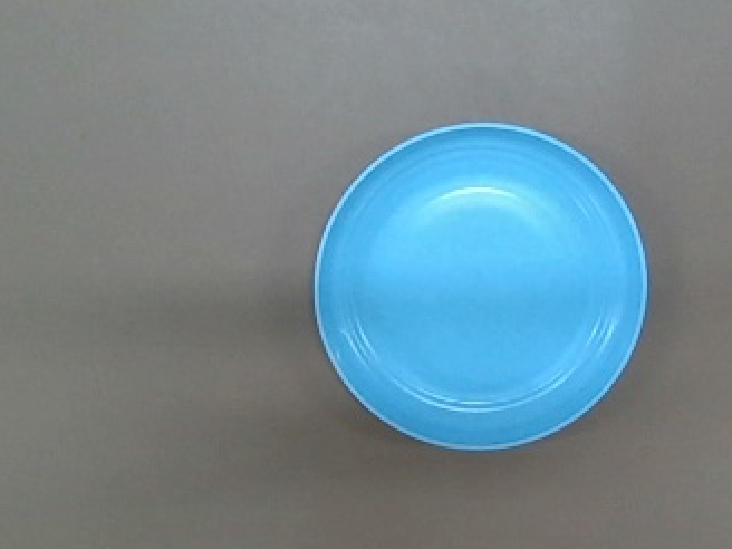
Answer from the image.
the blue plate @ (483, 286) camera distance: 52.8 centimetres
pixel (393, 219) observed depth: 52.3 centimetres
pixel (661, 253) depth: 52.4 centimetres
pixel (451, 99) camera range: 51.5 centimetres
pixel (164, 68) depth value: 52.2 centimetres
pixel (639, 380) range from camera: 53.8 centimetres
